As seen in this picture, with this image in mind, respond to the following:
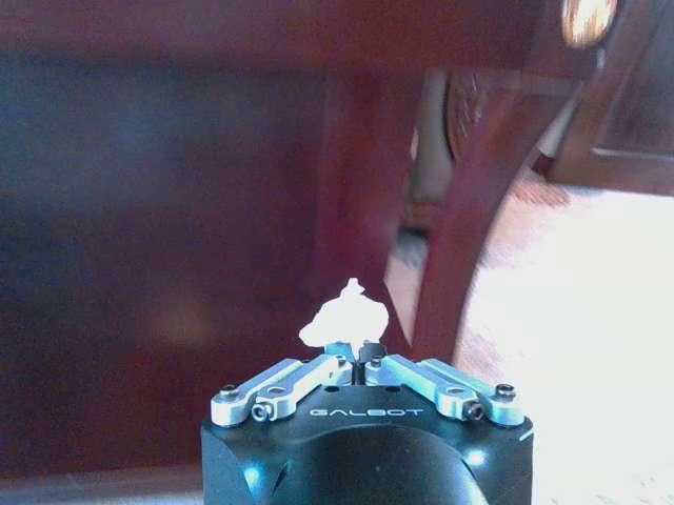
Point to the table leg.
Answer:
[474, 210]

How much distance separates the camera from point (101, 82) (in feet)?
1.803

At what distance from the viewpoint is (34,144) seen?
57.4 cm

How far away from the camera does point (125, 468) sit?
1.814 feet

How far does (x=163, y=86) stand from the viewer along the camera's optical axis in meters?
0.563

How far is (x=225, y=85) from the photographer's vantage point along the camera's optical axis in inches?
22.78

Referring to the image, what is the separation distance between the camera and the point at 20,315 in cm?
70.0

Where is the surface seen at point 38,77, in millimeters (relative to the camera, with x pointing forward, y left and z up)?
(535, 388, 234)

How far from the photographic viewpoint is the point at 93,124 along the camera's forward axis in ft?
1.888

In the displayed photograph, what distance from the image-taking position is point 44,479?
0.534m

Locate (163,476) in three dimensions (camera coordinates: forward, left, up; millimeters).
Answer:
(559, 233, -304)
